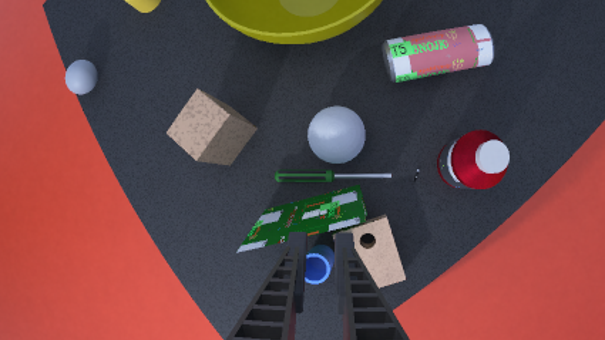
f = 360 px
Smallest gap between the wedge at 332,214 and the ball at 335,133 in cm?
3.5 cm.

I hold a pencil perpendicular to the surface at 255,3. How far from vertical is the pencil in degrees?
41 degrees.

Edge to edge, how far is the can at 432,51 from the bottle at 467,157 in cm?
8.2 cm.

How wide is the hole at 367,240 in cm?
1.8 cm.

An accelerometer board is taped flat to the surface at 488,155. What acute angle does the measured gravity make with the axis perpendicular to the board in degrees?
1 degree.

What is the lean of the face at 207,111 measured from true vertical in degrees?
90 degrees.

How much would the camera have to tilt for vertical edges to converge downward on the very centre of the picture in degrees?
11 degrees.

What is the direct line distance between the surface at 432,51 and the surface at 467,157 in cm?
13.8 cm.

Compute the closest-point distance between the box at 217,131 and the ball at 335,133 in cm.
7.4 cm.

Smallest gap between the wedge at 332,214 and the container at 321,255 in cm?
2.6 cm.

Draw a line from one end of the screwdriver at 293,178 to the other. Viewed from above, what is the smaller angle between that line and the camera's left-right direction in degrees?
0 degrees.

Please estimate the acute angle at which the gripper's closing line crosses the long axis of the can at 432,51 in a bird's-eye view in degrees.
13 degrees.

